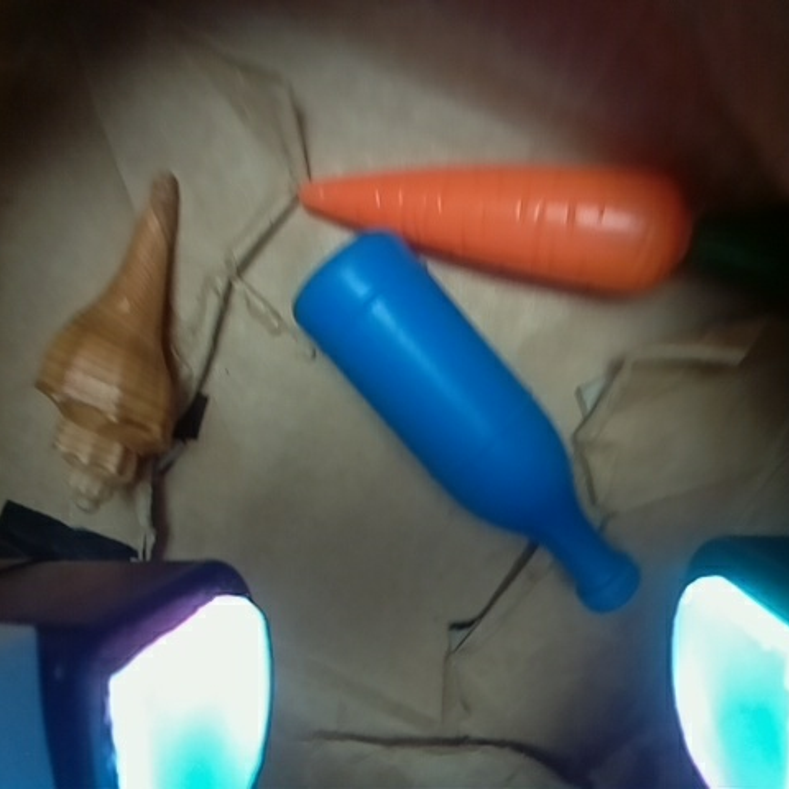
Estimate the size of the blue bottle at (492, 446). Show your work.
True size ~ 11.4 cm
Edge pixels: (331, 260), (626, 601)
Size in pixels = sqrt((626 - 331)**2 + (601 - 260)**2) = 451 px
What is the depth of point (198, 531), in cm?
15.1
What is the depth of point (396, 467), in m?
0.151
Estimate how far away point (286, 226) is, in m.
0.140
